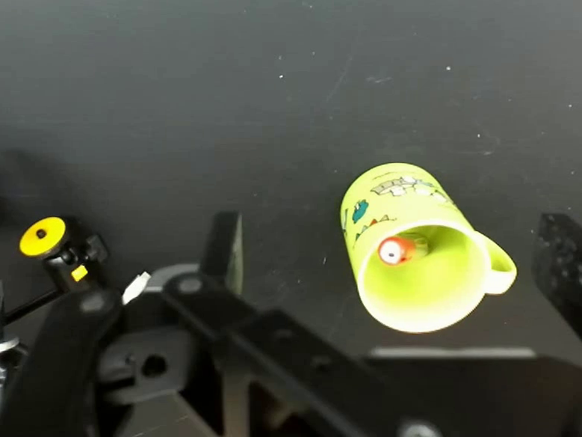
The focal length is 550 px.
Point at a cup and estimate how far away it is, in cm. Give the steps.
Position in the image: (391, 197)
Edge pixels: (348, 189), (467, 315)
Span in the image = sqrt((467 - 348)^2 + (315 - 189)^2) = 173 px
True span ≈ 12.2 cm
Distance from the camera = focal length * true span / span in the image = 550 * 12.2 / 173 = 38.8 cm
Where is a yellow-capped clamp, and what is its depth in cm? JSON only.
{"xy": [42, 236], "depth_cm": 40.2}
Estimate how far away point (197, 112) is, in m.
0.402
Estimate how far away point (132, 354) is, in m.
0.109
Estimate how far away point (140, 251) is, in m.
0.445
